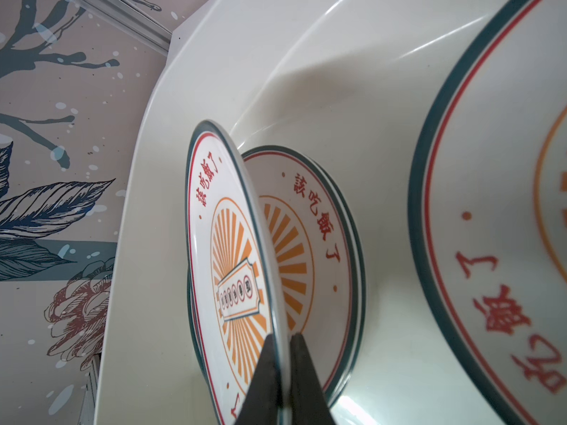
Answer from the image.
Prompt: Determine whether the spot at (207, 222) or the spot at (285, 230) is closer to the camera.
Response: the spot at (285, 230)

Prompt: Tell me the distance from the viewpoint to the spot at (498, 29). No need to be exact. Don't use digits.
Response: four inches

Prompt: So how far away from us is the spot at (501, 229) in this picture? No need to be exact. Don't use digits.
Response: four inches

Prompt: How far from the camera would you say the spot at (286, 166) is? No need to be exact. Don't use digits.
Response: seven inches

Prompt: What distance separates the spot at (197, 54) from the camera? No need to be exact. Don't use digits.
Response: seven inches

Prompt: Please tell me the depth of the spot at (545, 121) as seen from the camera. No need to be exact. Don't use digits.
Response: three inches

